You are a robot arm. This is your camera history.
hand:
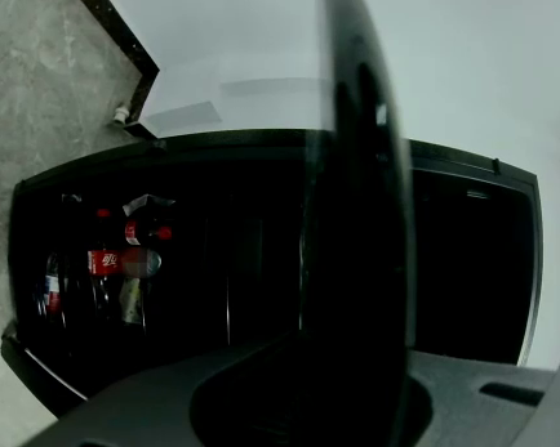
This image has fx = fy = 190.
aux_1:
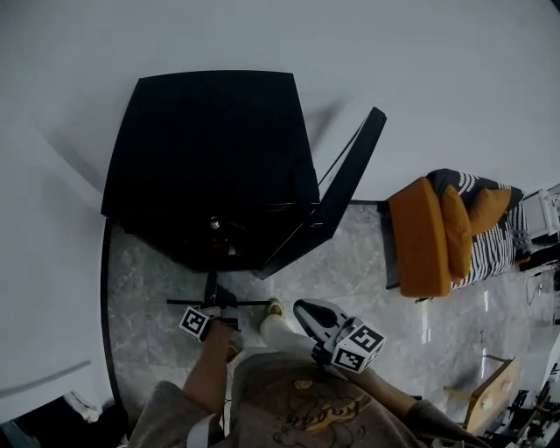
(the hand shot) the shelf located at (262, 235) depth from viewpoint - 45cm
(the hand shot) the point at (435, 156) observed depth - 16cm
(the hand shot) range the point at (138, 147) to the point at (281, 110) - 54cm
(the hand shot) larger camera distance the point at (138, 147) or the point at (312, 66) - the point at (312, 66)
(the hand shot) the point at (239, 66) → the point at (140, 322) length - 84cm
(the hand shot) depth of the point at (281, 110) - 62cm
